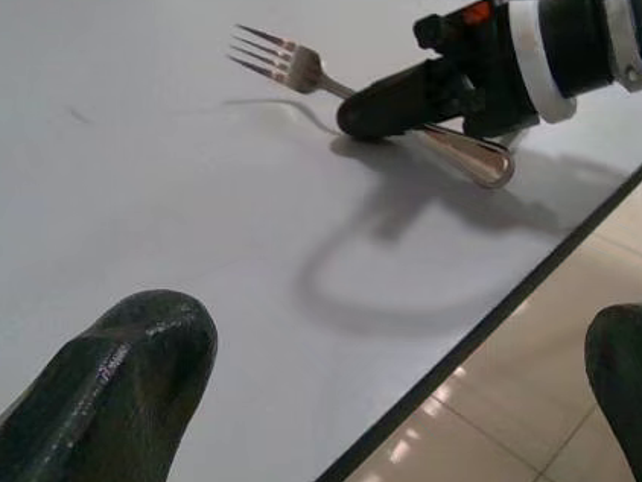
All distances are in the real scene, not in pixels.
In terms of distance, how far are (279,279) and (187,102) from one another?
14.9cm

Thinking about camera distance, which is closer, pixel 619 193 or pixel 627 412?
pixel 627 412

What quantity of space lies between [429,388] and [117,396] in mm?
157

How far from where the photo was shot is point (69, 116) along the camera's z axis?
0.344 meters

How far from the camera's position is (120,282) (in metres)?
0.243

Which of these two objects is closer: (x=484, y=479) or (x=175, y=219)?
(x=175, y=219)

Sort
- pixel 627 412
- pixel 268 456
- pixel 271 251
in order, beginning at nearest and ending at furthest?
pixel 627 412, pixel 268 456, pixel 271 251

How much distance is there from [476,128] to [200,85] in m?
0.165

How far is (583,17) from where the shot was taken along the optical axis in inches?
9.44

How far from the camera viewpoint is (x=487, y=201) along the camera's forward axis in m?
0.263

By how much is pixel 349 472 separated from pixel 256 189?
0.140 metres

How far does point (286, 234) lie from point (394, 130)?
82 mm

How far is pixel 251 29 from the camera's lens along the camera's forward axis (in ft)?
1.314

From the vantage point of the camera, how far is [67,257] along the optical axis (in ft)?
0.836

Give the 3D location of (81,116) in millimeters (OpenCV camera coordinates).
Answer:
(-130, -68, 343)

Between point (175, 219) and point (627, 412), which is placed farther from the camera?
point (175, 219)

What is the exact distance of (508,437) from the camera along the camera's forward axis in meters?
0.889

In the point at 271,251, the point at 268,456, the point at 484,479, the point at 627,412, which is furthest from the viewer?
the point at 484,479

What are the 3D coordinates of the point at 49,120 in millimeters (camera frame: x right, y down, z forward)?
(-147, -65, 343)

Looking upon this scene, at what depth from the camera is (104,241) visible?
26.2 centimetres

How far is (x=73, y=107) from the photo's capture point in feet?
1.156

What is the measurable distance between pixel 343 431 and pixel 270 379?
0.032 meters

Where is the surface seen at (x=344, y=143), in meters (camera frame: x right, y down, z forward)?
(0.011, -0.047, 0.304)
